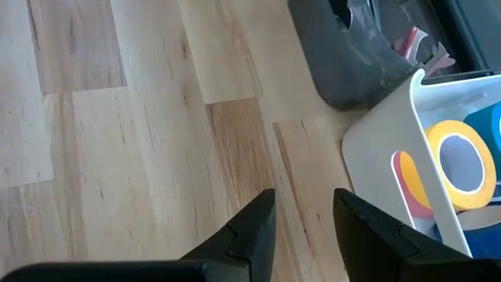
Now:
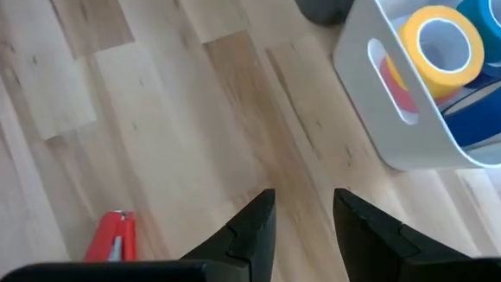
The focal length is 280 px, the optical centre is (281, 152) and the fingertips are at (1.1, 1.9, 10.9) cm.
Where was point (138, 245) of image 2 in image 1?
out of view
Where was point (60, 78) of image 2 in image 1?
[16, 115]
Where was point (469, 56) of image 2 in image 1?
[482, 180]
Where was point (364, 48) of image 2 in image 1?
[389, 152]
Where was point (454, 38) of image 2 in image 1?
[470, 158]
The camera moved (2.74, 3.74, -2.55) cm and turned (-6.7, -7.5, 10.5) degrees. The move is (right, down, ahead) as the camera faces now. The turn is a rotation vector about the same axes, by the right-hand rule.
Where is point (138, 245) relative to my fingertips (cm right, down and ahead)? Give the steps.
Same point in image 1: out of view, so can't triangulate
Estimated depth ~ 18.1 cm
Right of the camera ~ -9.4 cm
Down from the camera ~ 6.1 cm
From the fingertips = (right, down, depth) - fingertips = (-9.4, 6.1, 18.1) - (1.1, 1.9, 10.9) = (-10.5, 4.2, 7.2) cm
Between the fingers? no
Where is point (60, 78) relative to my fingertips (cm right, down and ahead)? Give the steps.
Same point in image 1: (16, 115)
Lens distortion: small
Corrected for the turn = (16, 115) rotated by (6.7, 7.5, -10.5) degrees = (71, 129)
Disparity in y = 129 - 78 = 51 px
Pixels from centre = 129 - 152 = -23 px
Depth = (focal length * move down - pixels from centre * move ahead) / disparity = (280 * 3.74 - (-23) * (-2.55)) / 51 = (1047.2 - 58.65) / 51 = 988.55 / 51 = 19.4 cm
Right of the camera ~ -15.6 cm
Down from the camera ~ -5.2 cm
From the fingertips = (right, down, depth) - fingertips = (-15.6, -5.2, 19.4) - (1.1, 1.9, 10.9) = (-16.7, -7.1, 8.5) cm
Between the fingers? no
